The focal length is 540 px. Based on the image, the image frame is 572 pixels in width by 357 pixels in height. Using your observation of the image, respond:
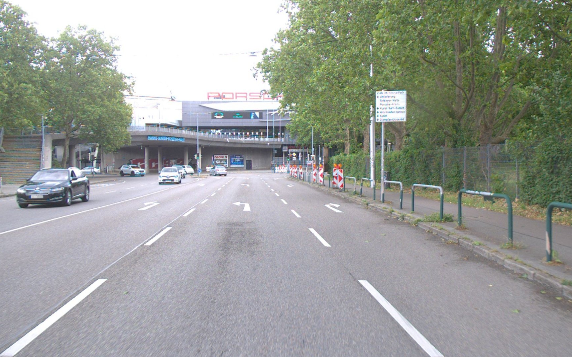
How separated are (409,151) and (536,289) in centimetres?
2417

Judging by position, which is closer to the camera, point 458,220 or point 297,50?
point 458,220

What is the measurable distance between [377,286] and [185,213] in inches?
431

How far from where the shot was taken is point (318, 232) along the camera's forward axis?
40.8 feet

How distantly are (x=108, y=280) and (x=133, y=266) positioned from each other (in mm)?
854

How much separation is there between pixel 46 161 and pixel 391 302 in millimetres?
48182

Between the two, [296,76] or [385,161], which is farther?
[385,161]

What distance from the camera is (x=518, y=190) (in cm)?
1792

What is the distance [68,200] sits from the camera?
2152 centimetres

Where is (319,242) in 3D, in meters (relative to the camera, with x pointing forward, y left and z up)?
(10.83, -0.67, -1.22)

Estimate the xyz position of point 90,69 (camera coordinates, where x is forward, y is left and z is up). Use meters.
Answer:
(63.03, 22.76, 12.12)

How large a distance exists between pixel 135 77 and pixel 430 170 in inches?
1776

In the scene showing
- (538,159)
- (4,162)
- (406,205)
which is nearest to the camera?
(538,159)

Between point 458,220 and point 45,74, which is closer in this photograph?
point 458,220

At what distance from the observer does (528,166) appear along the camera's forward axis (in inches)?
683

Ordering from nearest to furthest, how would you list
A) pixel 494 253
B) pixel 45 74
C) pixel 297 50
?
pixel 494 253 < pixel 297 50 < pixel 45 74

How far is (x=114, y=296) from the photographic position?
20.5 feet

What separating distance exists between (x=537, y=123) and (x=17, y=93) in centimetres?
4392

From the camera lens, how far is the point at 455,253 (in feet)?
31.8

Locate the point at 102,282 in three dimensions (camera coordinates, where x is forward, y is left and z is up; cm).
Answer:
(696, 235, -127)

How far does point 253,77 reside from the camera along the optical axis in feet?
150

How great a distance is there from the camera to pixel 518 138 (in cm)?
1828

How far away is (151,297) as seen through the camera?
6306 millimetres
